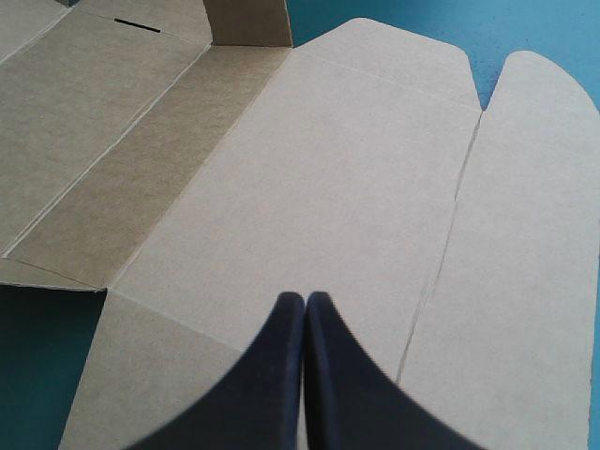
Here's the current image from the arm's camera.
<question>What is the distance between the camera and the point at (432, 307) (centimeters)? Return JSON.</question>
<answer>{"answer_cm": 29.6}</answer>
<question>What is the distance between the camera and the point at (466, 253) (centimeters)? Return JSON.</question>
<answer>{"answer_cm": 32.0}</answer>
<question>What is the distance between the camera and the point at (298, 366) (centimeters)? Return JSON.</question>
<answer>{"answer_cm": 8.8}</answer>
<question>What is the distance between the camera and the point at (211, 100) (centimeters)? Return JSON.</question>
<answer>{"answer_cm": 41.7}</answer>
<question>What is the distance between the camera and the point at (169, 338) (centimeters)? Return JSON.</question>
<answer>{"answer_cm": 28.2}</answer>
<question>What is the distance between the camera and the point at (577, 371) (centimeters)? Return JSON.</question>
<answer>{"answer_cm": 27.2}</answer>
